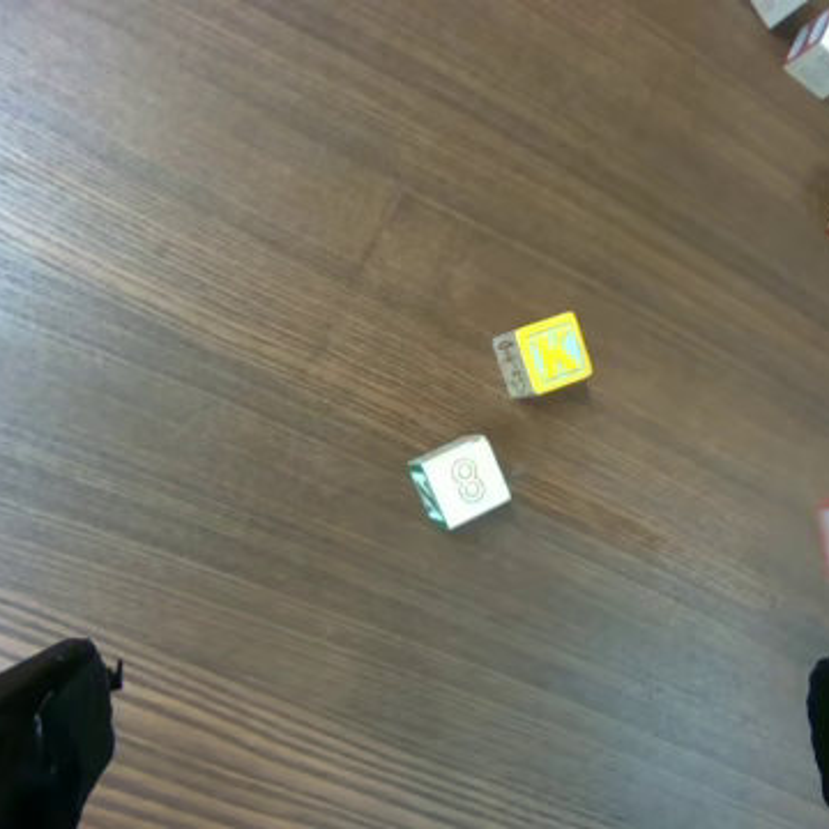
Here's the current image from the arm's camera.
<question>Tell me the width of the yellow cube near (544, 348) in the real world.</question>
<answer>Roughly 3.8cm</answer>
